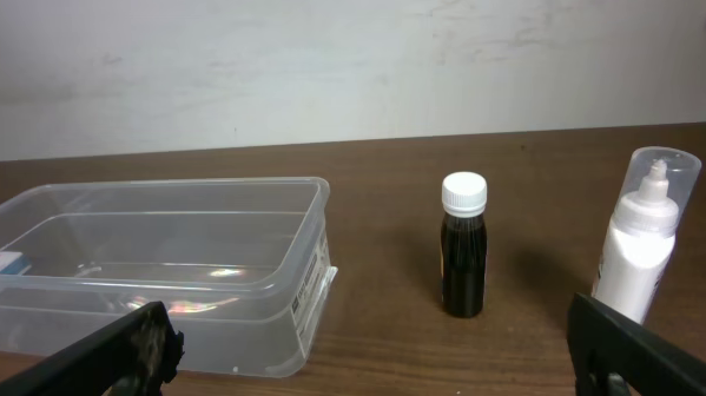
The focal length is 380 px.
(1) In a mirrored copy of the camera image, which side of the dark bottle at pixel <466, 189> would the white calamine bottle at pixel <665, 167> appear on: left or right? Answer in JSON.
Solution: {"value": "left"}
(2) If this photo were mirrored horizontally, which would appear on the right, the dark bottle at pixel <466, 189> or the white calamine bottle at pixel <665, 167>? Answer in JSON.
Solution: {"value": "the dark bottle"}
